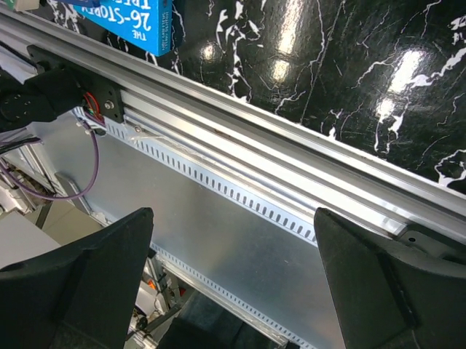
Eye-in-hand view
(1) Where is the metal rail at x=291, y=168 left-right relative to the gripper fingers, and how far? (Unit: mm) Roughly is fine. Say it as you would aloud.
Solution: Sixty-eight millimetres to the right
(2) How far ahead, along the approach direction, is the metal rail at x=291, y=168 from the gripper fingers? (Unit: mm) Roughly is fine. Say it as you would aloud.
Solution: One hundred forty-three millimetres
